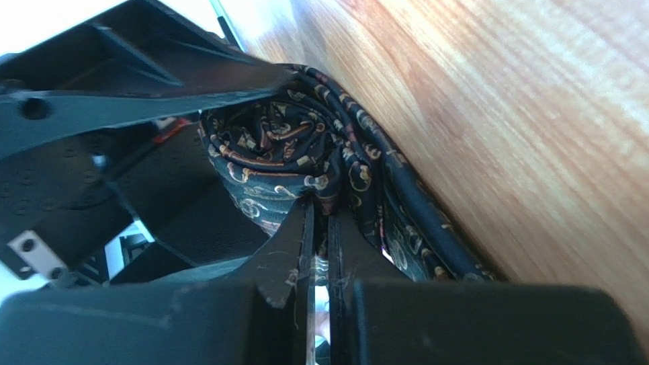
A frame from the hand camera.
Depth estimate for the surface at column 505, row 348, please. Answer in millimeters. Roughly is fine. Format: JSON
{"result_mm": 32}
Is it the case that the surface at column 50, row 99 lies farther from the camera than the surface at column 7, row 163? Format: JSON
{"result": false}
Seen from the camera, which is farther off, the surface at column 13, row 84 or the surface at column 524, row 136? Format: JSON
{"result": "surface at column 13, row 84"}
